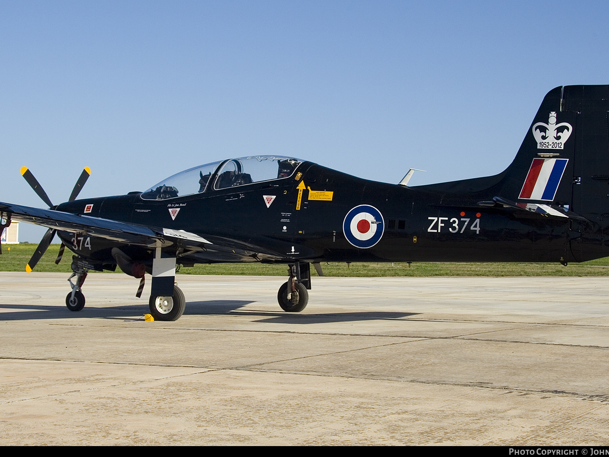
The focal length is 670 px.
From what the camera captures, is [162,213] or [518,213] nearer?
[518,213]

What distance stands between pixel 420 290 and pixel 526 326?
12125 millimetres

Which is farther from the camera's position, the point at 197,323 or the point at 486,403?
the point at 197,323

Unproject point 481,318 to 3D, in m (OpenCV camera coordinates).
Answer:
(4.01, 2.05, 15.39)

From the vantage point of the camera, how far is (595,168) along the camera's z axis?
13.3 meters

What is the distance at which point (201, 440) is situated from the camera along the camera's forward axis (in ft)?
16.4

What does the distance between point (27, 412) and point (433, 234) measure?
9.63 metres

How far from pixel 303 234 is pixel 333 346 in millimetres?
4891

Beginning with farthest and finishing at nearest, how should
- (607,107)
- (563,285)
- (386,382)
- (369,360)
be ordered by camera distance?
(563,285)
(607,107)
(369,360)
(386,382)

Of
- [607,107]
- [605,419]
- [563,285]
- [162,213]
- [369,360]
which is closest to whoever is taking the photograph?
[605,419]

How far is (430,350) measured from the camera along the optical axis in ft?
33.0

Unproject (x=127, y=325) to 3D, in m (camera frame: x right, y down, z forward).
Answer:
(-3.63, 1.98, 13.73)

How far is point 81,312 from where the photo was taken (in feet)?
55.0

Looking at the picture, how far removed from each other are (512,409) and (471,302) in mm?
14739

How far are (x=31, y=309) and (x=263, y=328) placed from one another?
7.87 meters

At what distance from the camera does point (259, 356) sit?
370 inches

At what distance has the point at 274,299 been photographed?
21.4 metres

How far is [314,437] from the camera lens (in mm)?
5101

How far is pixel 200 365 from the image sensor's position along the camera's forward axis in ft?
28.2

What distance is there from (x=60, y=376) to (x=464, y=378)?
4.65m

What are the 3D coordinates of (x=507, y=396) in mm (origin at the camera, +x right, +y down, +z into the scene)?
(2006, 1659, 6701)

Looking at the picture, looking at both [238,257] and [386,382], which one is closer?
[386,382]

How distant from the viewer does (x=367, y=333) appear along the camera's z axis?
40.3 ft
